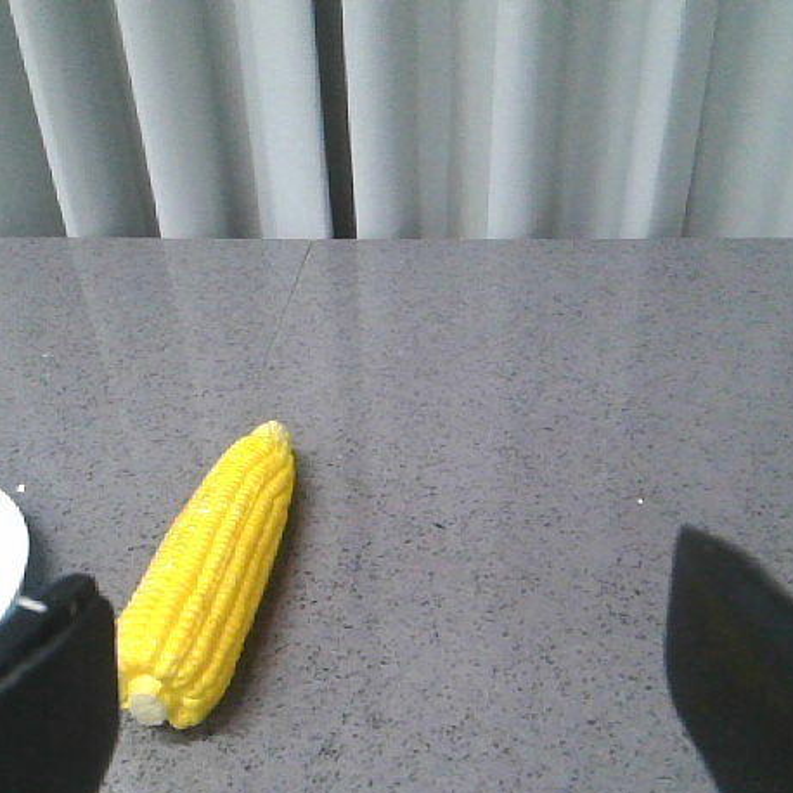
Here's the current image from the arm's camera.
(1) Is the measured width of the corn above 9 cm?
1. Yes 2. No
Solution: 2.
(2) If we moved the corn instead of the camera, which way sideways would it need to go to be horizontally centred in the photo?
1. left 2. right
Solution: 2.
